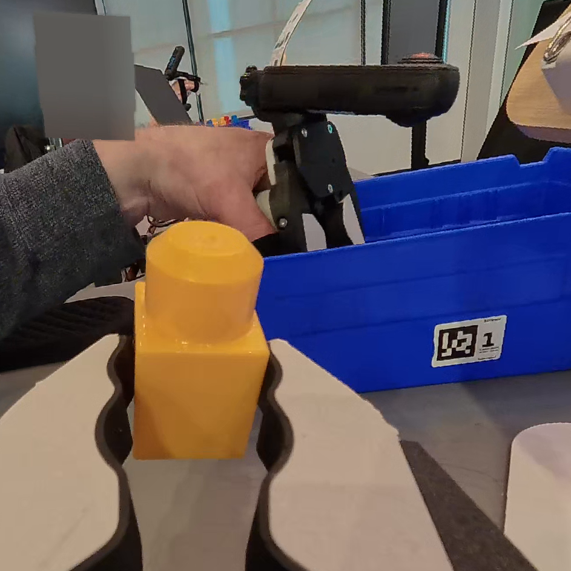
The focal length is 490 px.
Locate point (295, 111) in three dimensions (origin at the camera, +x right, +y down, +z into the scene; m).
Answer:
(0.000, -0.105, 0.343)

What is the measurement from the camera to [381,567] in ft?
0.217

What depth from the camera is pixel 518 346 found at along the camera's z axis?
33.0 cm

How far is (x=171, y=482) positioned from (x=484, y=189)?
0.387 m

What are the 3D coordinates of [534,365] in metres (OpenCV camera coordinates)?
(0.151, 0.055, 0.338)

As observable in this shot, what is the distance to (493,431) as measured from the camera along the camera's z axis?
11.26 inches

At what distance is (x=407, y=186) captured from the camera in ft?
1.615

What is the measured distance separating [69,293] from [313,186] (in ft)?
0.628

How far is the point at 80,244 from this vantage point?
1.116 ft

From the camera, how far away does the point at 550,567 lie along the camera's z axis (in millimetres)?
195

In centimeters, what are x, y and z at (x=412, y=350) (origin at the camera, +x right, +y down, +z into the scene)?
(7.5, 4.4, 32.2)

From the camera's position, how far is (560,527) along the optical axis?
0.705 feet

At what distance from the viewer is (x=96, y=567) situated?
58 millimetres

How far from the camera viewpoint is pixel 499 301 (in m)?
0.314
